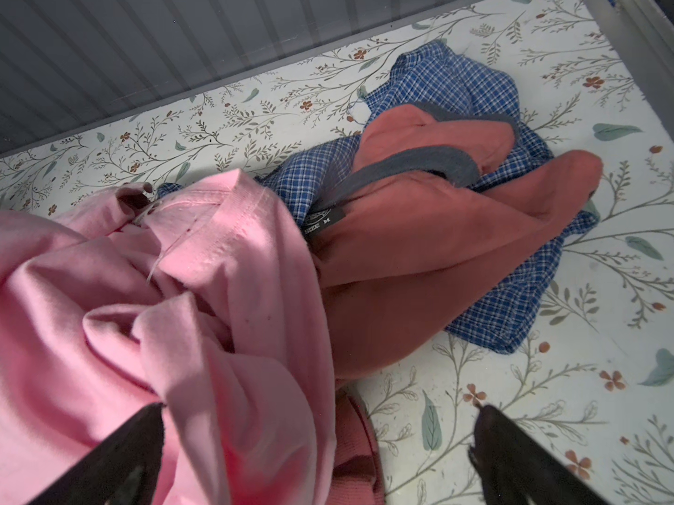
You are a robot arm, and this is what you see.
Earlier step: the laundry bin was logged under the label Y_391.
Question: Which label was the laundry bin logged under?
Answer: Y_391

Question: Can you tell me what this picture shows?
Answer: A few rumpled pieces of clothing, in pink, rusty red and blue check, lie in a pile with the dark tips of a gripper at the bottom edge.

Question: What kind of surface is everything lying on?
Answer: A white surface with a floral print

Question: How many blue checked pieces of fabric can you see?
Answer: There is one blue checked piece.

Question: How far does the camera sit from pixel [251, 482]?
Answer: Roughly 127 millimetres.

